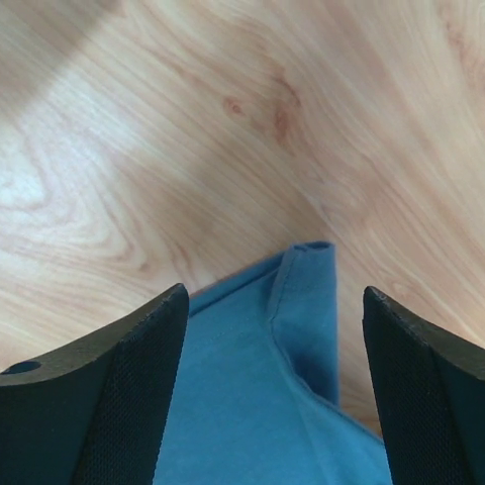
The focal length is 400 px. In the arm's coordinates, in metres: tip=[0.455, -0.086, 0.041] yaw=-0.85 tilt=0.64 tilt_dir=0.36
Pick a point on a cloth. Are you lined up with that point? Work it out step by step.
Cloth: pixel (257, 418)
Spot straight below the gripper: (259, 276)
Gap right in the image ≈ -0.001 m
Gap up in the image ≈ -0.078 m
Image right, in the arm's axes = (cos(yaw), sin(yaw)) = (cos(-0.85), sin(-0.85)) = (0.660, -0.751)
Image up, in the arm's axes = (-sin(yaw), cos(yaw)) = (0.751, 0.660)
Move = gap right × image right + gap up × image up = -0.001 × (0.660, -0.751) + (-0.078) × (0.751, 0.660) = (-0.059, -0.051) m
Target = tip + move = (0.455, -0.086) + (-0.059, -0.051) = (0.396, -0.137) m
Length of the move = √((-0.059)² + (-0.051)²) = 0.078 m
Lined up (within 0.02 m)? 0.078 ≥ 0.02, so no
